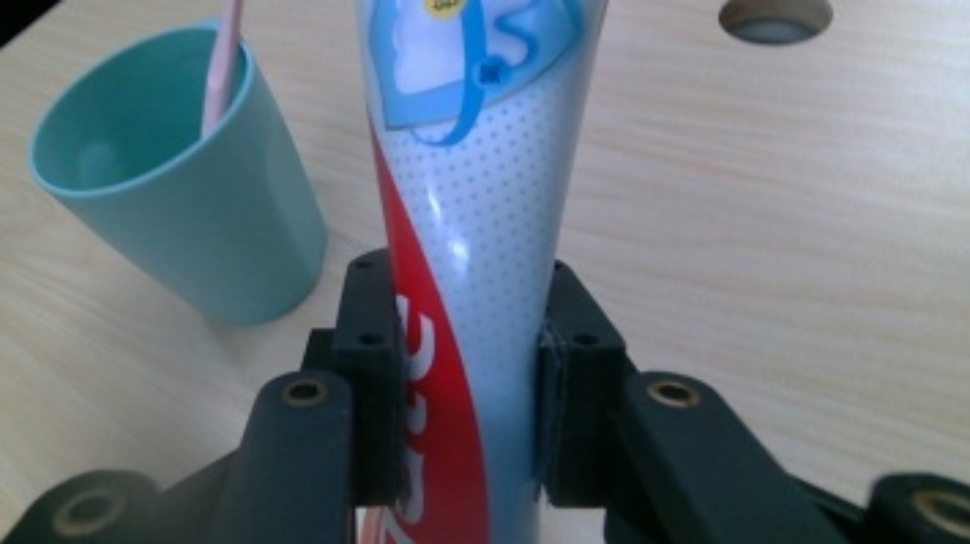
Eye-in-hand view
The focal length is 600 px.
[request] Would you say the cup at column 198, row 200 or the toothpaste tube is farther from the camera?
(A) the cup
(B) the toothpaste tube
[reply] A
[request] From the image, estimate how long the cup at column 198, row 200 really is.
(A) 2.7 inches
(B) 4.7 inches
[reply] B
